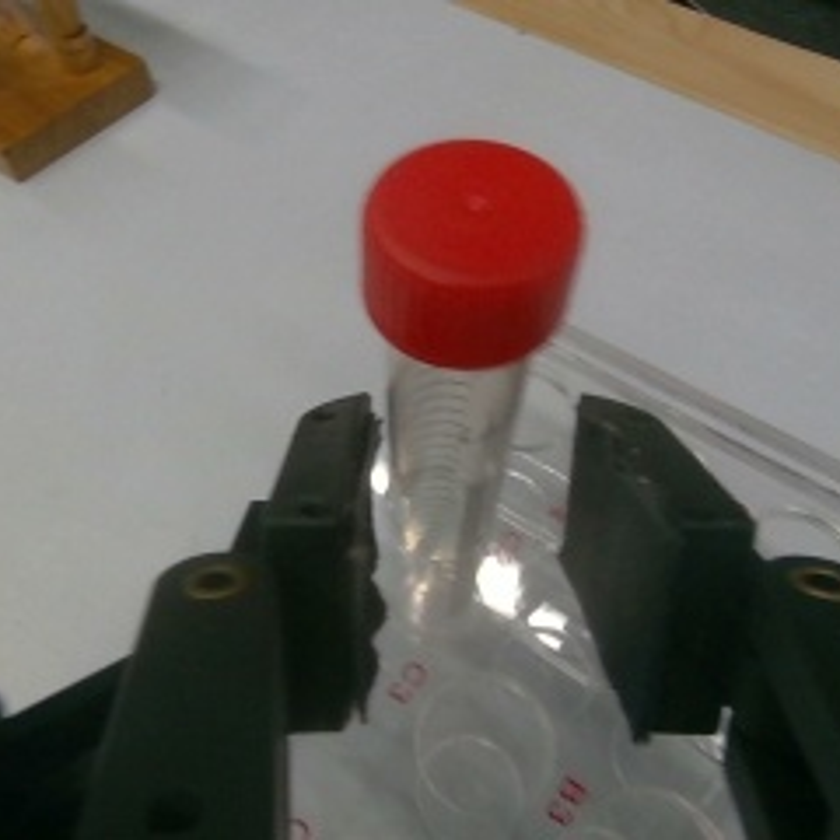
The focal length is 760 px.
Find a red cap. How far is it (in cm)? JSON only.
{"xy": [474, 225], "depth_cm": 6.7}
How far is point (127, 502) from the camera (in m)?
0.198
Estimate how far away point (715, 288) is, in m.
0.234
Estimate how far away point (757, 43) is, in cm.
34.3
